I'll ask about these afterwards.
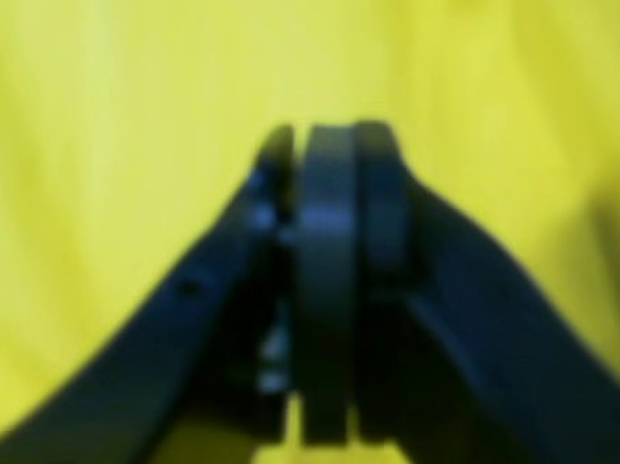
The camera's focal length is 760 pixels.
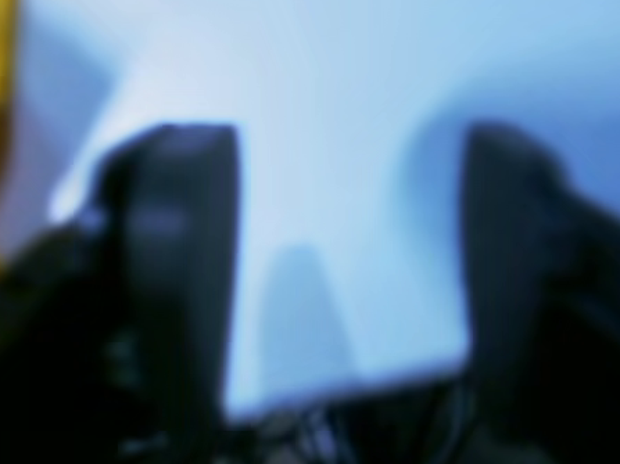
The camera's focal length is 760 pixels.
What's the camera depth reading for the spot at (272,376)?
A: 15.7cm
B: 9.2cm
A
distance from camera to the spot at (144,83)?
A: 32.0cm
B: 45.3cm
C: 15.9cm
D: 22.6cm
C
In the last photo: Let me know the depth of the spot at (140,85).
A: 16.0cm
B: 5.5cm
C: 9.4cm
A
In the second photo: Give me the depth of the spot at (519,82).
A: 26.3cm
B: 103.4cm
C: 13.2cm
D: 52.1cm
C
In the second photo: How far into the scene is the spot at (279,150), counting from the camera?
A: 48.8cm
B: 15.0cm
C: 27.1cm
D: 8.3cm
B
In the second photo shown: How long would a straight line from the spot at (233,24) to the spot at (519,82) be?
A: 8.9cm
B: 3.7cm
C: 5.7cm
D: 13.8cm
C
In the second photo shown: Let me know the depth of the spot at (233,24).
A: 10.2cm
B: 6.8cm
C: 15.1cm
C
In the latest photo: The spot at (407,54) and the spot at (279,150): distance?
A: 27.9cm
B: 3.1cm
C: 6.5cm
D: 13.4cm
B
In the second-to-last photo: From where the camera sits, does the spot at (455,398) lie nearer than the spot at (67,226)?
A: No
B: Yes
B
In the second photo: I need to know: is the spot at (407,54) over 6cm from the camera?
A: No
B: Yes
B
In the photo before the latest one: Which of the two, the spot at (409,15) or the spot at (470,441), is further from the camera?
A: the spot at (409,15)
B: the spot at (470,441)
A
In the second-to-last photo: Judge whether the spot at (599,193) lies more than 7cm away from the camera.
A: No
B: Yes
B
